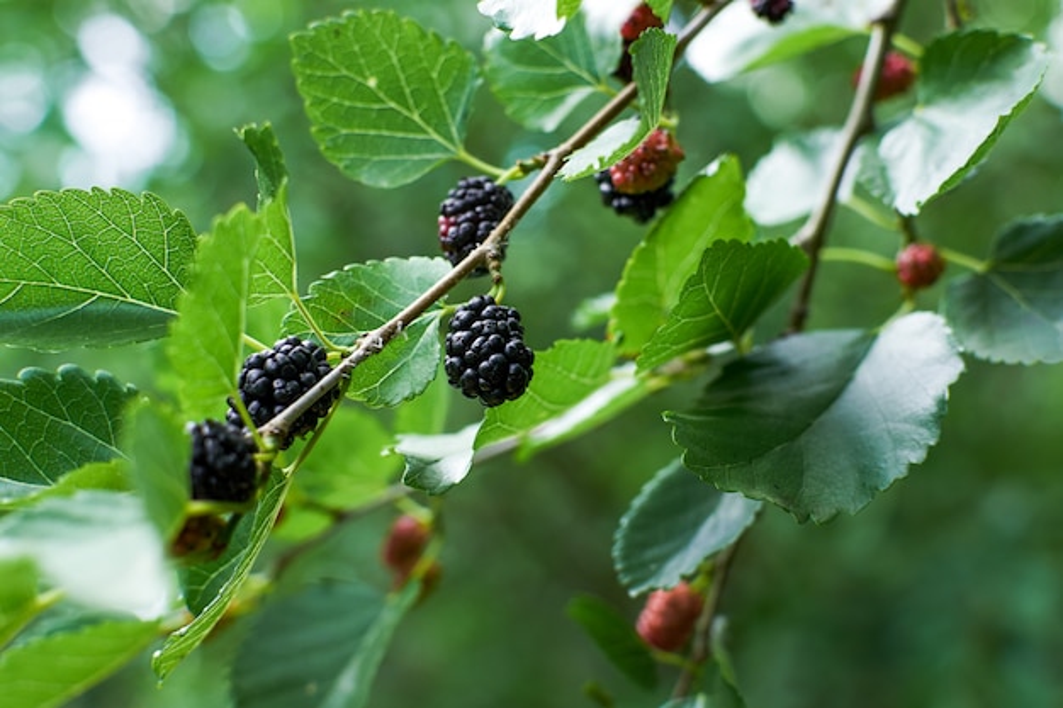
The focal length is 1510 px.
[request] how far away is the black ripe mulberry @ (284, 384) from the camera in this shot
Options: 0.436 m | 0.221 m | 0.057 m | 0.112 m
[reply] 0.221 m
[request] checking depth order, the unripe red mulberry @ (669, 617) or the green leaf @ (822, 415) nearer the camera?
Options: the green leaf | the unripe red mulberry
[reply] the green leaf
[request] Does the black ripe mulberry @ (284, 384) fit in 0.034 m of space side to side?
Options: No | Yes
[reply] Yes
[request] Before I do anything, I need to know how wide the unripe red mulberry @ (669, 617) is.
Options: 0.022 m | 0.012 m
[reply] 0.012 m
